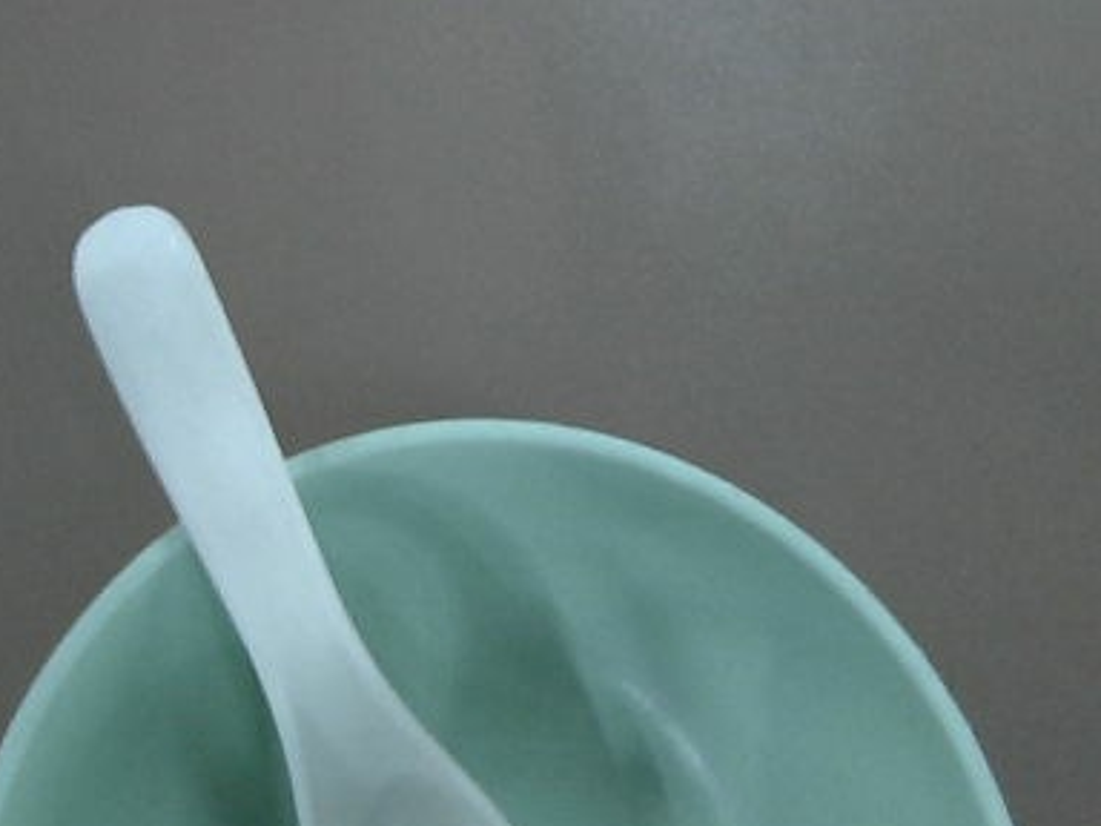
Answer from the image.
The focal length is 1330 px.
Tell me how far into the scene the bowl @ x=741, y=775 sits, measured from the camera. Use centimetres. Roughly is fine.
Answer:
20
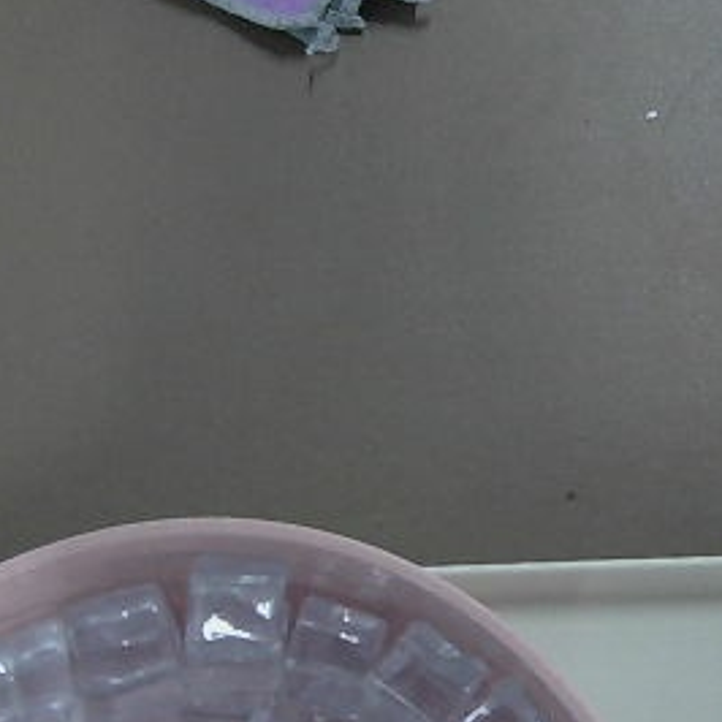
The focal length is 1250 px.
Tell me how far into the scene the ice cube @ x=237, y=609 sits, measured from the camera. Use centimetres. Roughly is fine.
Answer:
26
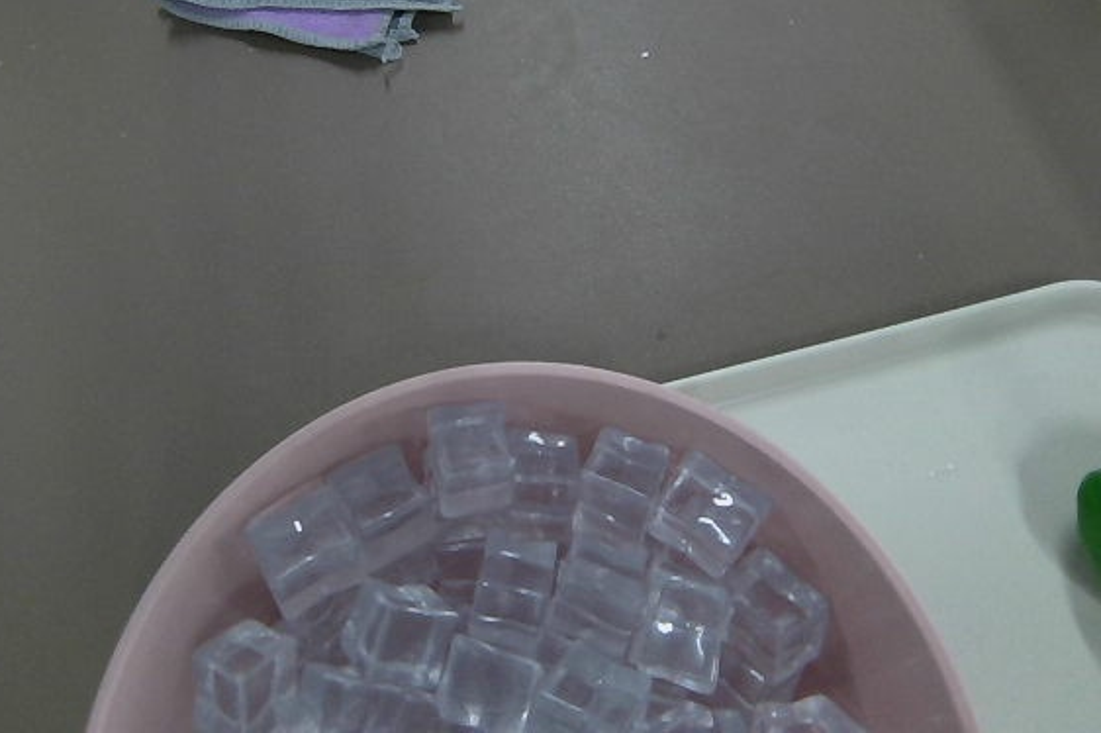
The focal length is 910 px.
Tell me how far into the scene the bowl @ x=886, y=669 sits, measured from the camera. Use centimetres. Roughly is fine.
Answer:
22
